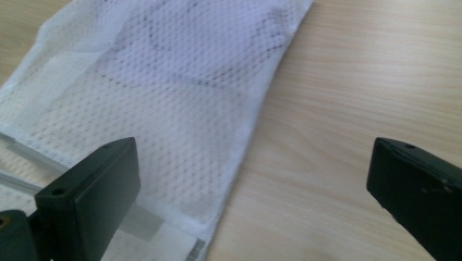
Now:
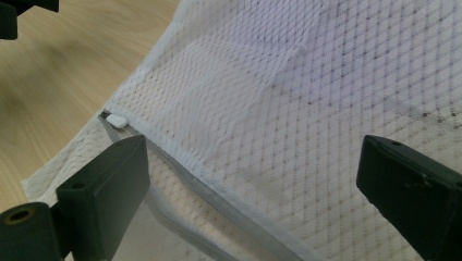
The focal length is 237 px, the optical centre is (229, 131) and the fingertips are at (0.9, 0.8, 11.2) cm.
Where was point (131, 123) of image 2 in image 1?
out of view
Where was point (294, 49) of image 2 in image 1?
[107, 47]
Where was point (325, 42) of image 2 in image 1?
[131, 42]
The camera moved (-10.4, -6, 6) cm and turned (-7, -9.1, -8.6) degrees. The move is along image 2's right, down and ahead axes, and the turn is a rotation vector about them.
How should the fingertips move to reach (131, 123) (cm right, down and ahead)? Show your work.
Match in image 1: out of view, so can't triangulate
Depth ≈ 19.7 cm
Right of the camera = (x - centre x) × depth / focal length = (131 - 229) × 19.7 / 237 = -8.1 cm
Down from the camera = (y - centre y) × depth / focal length = (123 - 131) × 19.7 / 237 = -0.7 cm
From the fingertips = (right, down, depth) - fingertips = (-8.1, -0.7, 19.7) - (0.9, 0.8, 11.2) = (-9.0, -1.5, 8.5) cm
Between the fingers? no
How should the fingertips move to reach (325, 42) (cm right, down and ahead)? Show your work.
Match in image 1: (131, 42)
Lens distortion: small
Corrected for the turn = (131, 42) rotated by (7, 9.1, 8.6) degrees = (185, 1)
Parallax in x = 185 - 325 = -140 px
Pixels from centre = 185 - 229 = -44 px
Depth = (focal length × move right - pixels from centre × move ahead) / parallax = (237 × (-10.4) - (-44) × 6) / (-140) = (-2464.8 - (-264)) / (-140) = -2200.8 / (-140) = 15.7 cm
Right of the camera = (x - centre x) × depth / focal length = (325 - 229) × 15.7 / 237 = 6.4 cm
Down from the camera = (y - centre y) × depth / focal length = (42 - 131) × 15.7 / 237 = -5.9 cm
From the fingertips = (right, down, depth) - fingertips = (6.4, -5.9, 15.7) - (0.9, 0.8, 11.2) = (5.5, -6.7, 4.5) cm
Between the fingers? no
